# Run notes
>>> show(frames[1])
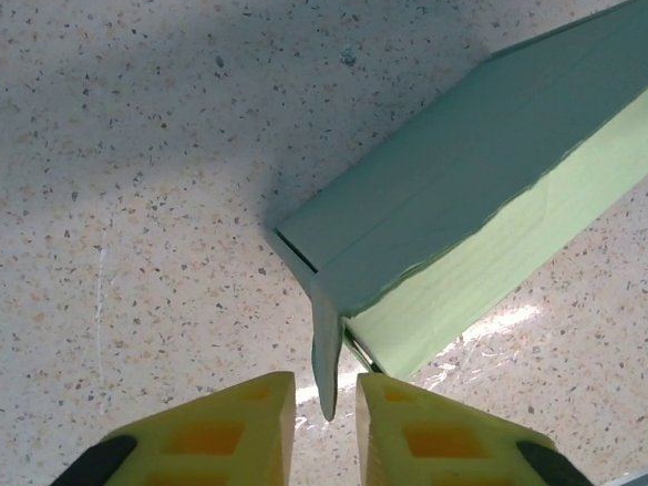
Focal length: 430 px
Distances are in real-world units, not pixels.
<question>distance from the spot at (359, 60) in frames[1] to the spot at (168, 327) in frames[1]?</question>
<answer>6.5 inches</answer>
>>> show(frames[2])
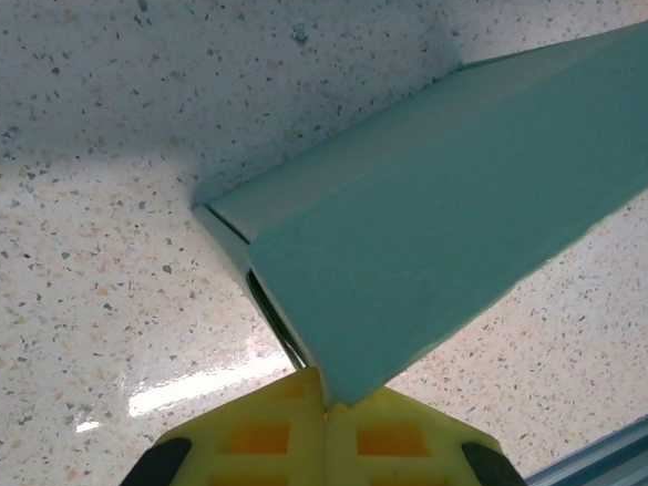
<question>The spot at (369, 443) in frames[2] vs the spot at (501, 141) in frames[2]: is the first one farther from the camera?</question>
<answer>no</answer>
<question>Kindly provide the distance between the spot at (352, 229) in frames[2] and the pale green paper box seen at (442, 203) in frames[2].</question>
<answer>0.8 inches</answer>
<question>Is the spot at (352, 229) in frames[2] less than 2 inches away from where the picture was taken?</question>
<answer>no</answer>
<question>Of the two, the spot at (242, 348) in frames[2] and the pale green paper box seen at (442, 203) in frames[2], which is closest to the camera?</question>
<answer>the pale green paper box seen at (442, 203) in frames[2]</answer>
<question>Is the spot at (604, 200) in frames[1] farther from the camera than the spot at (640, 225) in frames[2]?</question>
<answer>no</answer>
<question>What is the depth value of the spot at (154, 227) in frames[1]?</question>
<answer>8.3 inches</answer>
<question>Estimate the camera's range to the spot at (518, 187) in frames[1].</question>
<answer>4.4 inches</answer>
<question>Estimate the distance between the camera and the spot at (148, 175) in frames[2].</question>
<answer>6.8 inches</answer>
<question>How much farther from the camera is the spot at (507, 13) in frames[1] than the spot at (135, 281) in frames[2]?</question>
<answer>1.8 inches</answer>
